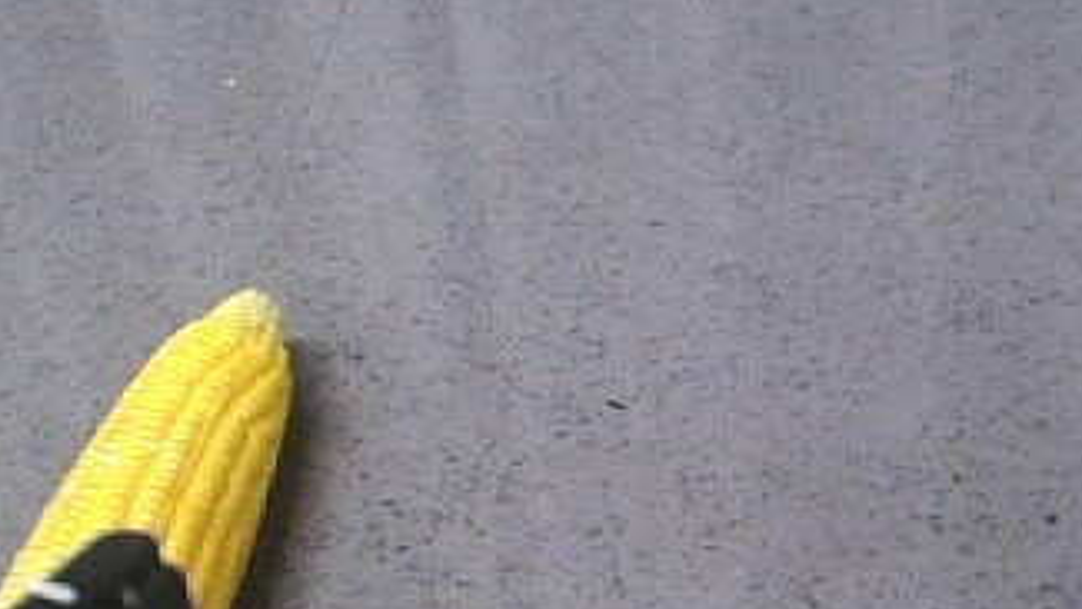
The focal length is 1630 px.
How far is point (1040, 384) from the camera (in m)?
0.472
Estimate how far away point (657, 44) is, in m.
0.673
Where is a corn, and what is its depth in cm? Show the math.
Location: (181, 444)
Edge pixels: (83, 445), (265, 512)
Apparent span = sqrt((265 - 83)^2 + (512 - 445)^2) = 194 px
Real span: about 4.8 cm
Depth = focal length * real span / apparent span = 1630 * 4.8 / 194 = 40.3 cm
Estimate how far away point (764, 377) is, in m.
0.483
